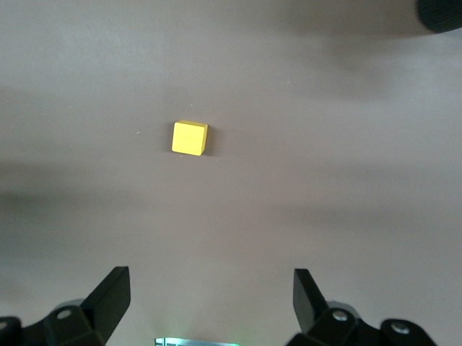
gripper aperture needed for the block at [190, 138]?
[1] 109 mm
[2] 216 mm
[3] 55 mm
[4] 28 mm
3

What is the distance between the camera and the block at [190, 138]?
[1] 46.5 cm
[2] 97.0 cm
1

